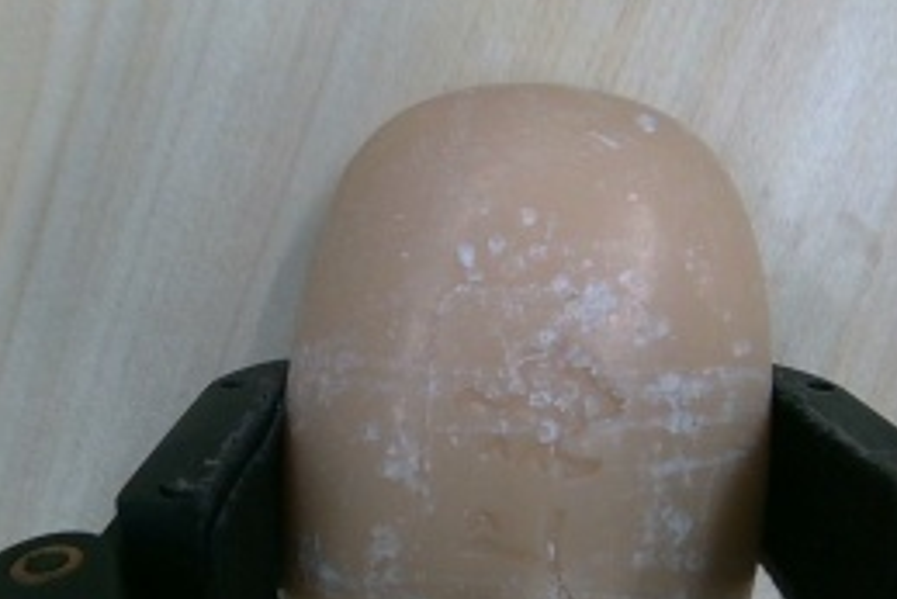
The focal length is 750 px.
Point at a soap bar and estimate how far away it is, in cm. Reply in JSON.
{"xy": [528, 386], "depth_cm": 7.1}
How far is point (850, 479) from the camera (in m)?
0.073
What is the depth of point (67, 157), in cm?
10.8
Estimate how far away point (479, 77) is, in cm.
10.7
